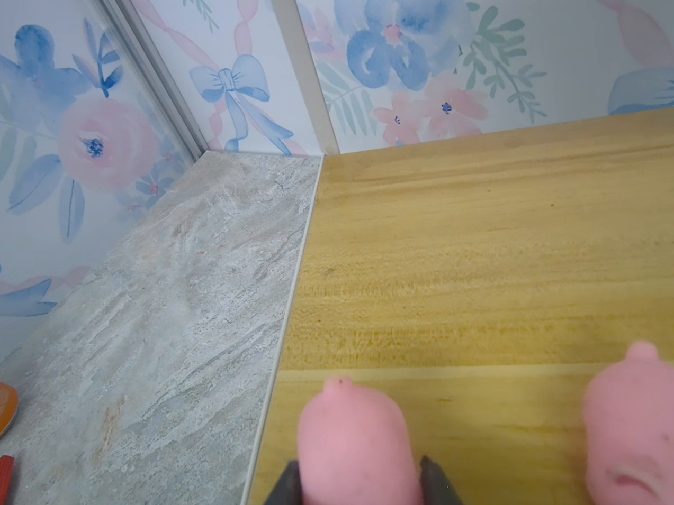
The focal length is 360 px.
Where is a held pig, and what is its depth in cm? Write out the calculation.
Location: (349, 429)
Opposite edges: (301, 482), (421, 493)
Size in pixels = sqrt((421 - 301)^2 + (493 - 482)^2) = 121 px
True size ≈ 2.8 cm
Distance = focal length * true size / size in pixels = 360 * 2.8 / 121 = 8.3 cm
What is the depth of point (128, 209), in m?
0.576
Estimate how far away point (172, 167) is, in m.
0.636
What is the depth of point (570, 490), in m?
0.098
